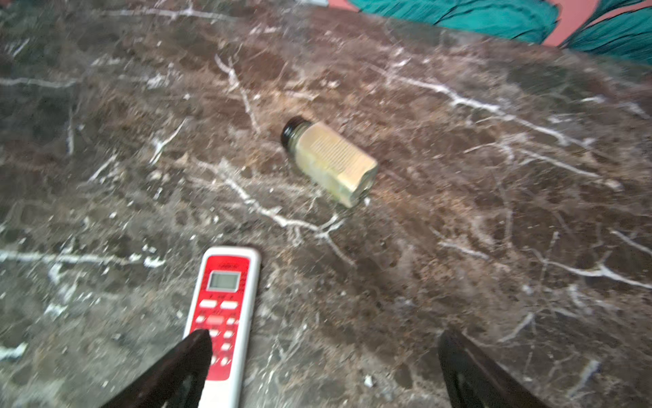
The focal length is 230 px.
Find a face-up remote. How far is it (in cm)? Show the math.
Location: (227, 281)
Endpoints: (187, 322), (248, 331)
Apparent size = √((248 - 187)² + (331 - 322)²) = 62 px
Actual size ≈ 5.6 cm
Depth = focal length × actual size / apparent size = 230 × 5.6 / 62 = 20.8 cm
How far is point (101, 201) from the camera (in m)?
0.266
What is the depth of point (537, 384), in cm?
18.8
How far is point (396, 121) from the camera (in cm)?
29.8
